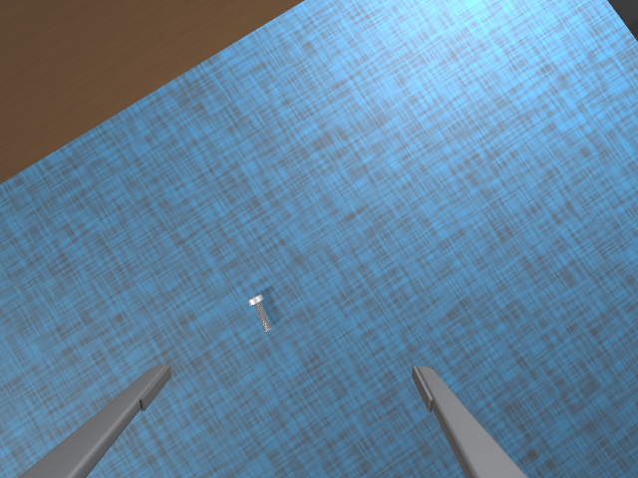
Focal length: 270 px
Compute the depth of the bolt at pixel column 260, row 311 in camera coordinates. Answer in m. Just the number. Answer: 0.28
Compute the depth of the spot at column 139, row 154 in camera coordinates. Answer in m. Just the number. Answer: 0.29
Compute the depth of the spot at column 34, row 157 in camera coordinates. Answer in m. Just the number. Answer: 1.24
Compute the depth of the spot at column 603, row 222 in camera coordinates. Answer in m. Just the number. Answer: 0.30
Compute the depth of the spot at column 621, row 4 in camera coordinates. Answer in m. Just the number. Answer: 0.30
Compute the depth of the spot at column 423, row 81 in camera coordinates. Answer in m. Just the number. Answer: 0.30
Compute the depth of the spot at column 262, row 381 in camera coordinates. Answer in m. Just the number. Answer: 0.28
